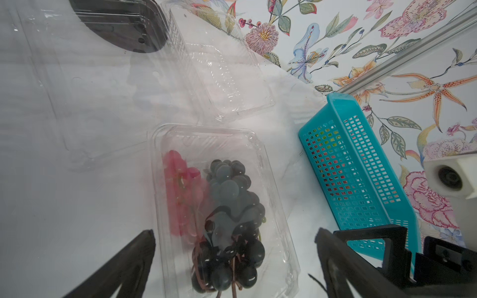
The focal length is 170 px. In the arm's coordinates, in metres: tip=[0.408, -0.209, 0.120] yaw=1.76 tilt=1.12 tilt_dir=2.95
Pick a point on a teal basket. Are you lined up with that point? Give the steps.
Teal basket: at (365, 195)
Spot straight below the gripper: (172, 242)
Offset right in the picture ~ 0.315 m
Offset up in the picture ~ 0.073 m
Picture right, in the arm's axes = (cos(yaw), sin(yaw)) = (cos(1.76), sin(1.76)) = (-0.188, 0.982)
Picture up, in the arm's axes = (-sin(yaw), cos(yaw)) = (-0.982, -0.188)
Move = offset right * picture right + offset up * picture up = 0.315 * (-0.188, 0.982) + 0.073 * (-0.982, -0.188) = (-0.131, 0.296) m
New position = tip + move = (0.408, -0.209) + (-0.131, 0.296) = (0.277, 0.087) m
Length of the move = sqrt((-0.131)**2 + 0.296**2) = 0.324 m
Lined up (within 0.02 m)? 0.324 >= 0.02, so no
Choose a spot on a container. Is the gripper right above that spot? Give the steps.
Container: at (194, 145)
Spot straight below the gripper: (172, 242)
Offset right in the picture ~ 0.010 m
Offset up in the picture ~ 0.108 m
Picture right, in the arm's axes = (cos(yaw), sin(yaw)) = (cos(1.76), sin(1.76)) = (-0.188, 0.982)
Picture up, in the arm's axes = (-sin(yaw), cos(yaw)) = (-0.982, -0.188)
Move = offset right * picture right + offset up * picture up = 0.010 * (-0.188, 0.982) + 0.108 * (-0.982, -0.188) = (-0.108, -0.010) m
New position = tip + move = (0.408, -0.209) + (-0.108, -0.010) = (0.300, -0.219) m
Length of the move = sqrt((-0.108)**2 + (-0.010)**2) = 0.108 m
Lined up (within 0.02 m)? 0.108 >= 0.02, so no
